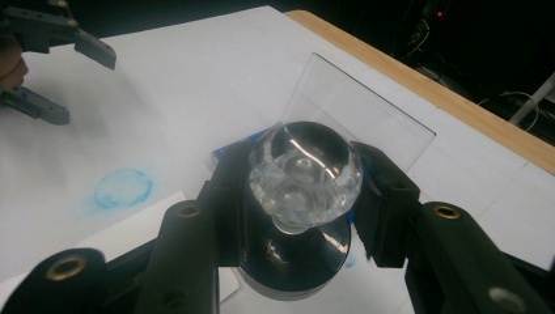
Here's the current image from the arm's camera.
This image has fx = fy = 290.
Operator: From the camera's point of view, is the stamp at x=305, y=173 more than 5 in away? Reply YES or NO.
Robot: NO
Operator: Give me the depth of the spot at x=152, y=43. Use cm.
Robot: 44.1 cm
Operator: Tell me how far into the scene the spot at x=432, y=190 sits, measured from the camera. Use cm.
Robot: 29.2 cm
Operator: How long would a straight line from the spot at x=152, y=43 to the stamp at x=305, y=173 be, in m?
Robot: 0.450 m
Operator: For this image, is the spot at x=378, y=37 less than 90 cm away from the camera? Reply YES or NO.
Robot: NO
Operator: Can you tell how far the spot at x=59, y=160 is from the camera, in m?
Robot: 0.274 m
